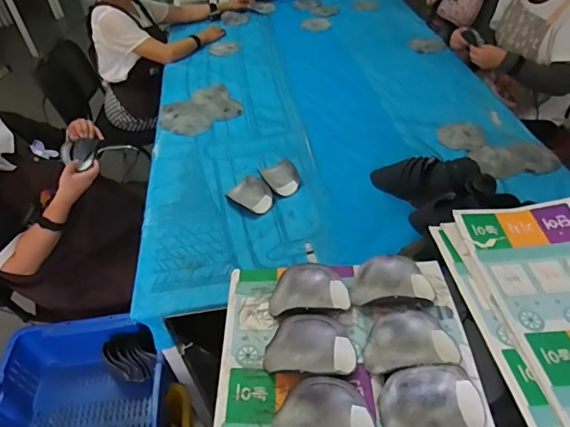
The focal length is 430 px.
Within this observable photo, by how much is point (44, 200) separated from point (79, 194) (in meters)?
0.112

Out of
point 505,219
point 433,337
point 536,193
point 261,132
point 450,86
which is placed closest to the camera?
point 433,337

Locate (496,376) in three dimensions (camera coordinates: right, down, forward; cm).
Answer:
(31.1, 24.0, 63.9)

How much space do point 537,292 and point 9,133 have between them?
131.4 cm

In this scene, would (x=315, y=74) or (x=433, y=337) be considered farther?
(x=315, y=74)

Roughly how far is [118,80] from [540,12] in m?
1.757

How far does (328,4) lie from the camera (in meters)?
2.329

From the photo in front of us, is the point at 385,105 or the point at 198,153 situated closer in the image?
the point at 198,153

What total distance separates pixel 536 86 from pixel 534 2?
32.2cm

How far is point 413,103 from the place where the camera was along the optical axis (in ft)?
5.099

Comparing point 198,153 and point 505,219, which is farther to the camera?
point 198,153

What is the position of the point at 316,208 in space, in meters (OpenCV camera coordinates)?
(0.087, -0.013, 1.192)

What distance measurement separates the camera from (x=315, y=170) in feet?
4.303

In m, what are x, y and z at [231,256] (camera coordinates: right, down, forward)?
(-0.134, 0.109, 1.094)

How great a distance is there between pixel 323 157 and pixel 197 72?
82.4 cm

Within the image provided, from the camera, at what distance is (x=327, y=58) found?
187.6cm

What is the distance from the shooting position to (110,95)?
2139mm

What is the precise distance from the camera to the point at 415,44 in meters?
1.899

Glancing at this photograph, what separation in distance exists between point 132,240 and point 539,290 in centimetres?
106.2

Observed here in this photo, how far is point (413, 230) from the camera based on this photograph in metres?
1.090

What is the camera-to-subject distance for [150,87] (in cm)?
207.2

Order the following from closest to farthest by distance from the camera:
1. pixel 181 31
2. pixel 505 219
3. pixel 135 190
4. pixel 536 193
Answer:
pixel 505 219 → pixel 536 193 → pixel 135 190 → pixel 181 31

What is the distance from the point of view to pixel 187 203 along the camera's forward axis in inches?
49.41
